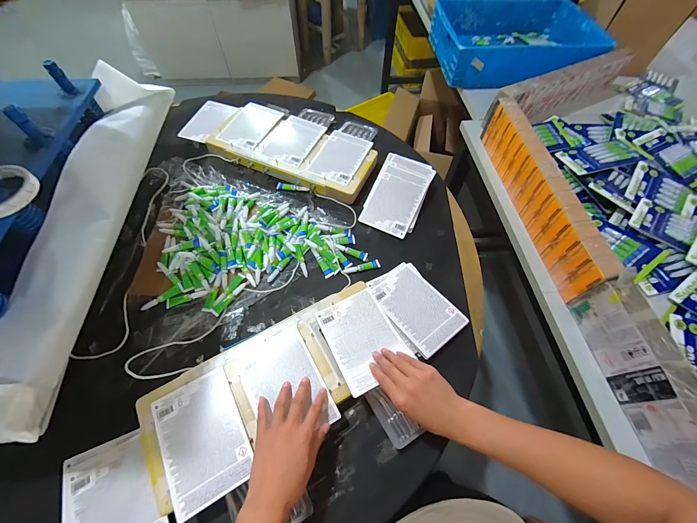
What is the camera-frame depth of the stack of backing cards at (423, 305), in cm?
58.8
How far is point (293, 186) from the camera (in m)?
0.730
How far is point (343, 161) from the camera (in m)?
0.748
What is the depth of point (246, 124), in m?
0.804
